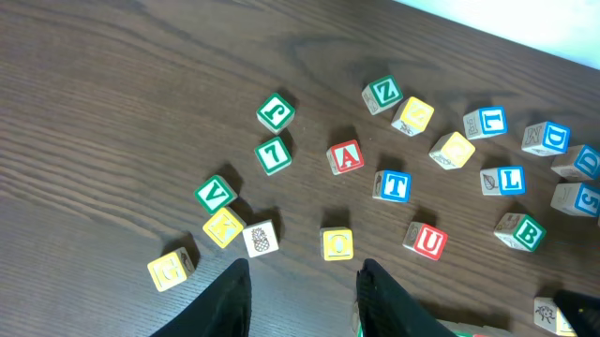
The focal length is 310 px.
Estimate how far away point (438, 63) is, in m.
0.371
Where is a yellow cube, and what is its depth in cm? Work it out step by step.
Location: (223, 226)
Edges: (212, 238), (236, 214)
Span in pixels = sqrt((236 - 212)**2 + (238 - 214)**2) = 34 px
Physical span ~ 3.4 cm
Depth = focal length * physical span / span in pixels = 310 * 3.4 / 34 = 31.0 cm
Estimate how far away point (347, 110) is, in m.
0.357
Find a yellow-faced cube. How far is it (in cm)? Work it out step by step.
Location: (336, 242)
Edges: (337, 227), (337, 259)
Span in pixels = 259 - 227 = 32 px
Physical span ~ 3.2 cm
Depth = focal length * physical span / span in pixels = 310 * 3.2 / 32 = 31.0 cm
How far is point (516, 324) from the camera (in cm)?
34.9
